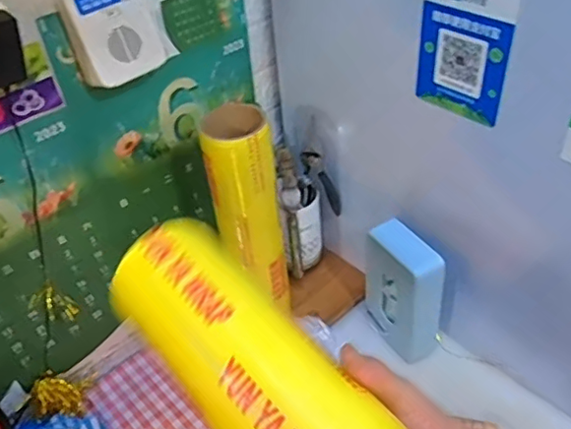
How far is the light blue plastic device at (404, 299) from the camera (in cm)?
83.1
